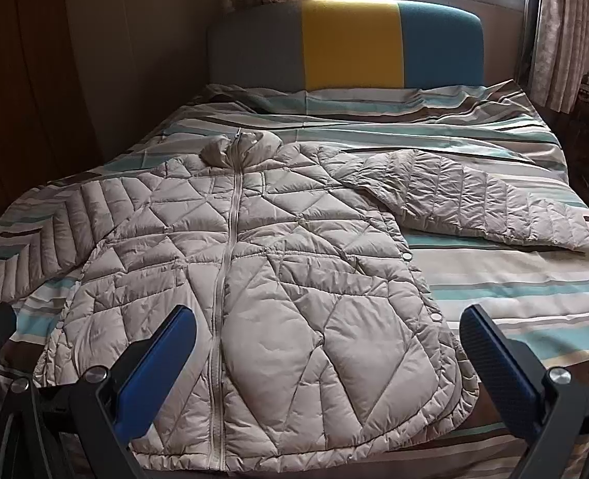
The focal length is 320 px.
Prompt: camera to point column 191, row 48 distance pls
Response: 1309 mm

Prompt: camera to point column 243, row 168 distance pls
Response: 610 mm

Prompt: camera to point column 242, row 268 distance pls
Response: 382 mm

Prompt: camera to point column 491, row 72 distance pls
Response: 1230 mm

